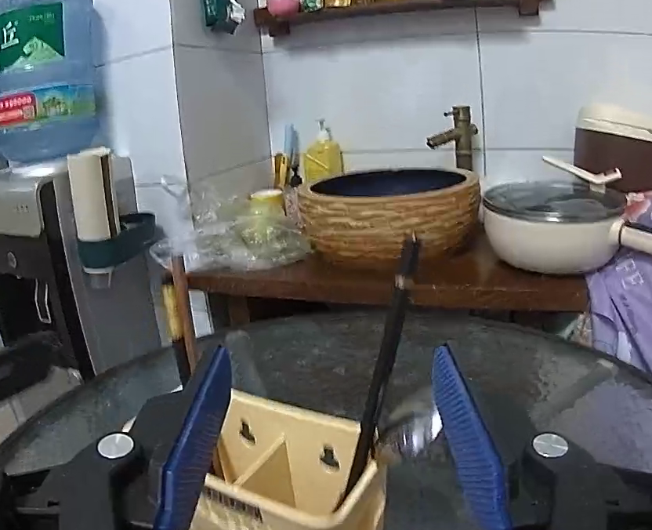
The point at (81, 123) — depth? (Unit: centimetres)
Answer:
approx. 91.8 cm
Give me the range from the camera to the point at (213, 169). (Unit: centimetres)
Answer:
approx. 109.4 cm
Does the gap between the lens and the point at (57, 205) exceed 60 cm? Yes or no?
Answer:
yes
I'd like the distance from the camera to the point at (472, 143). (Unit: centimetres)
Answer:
approx. 115.5 cm
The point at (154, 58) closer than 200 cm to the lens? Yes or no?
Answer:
yes
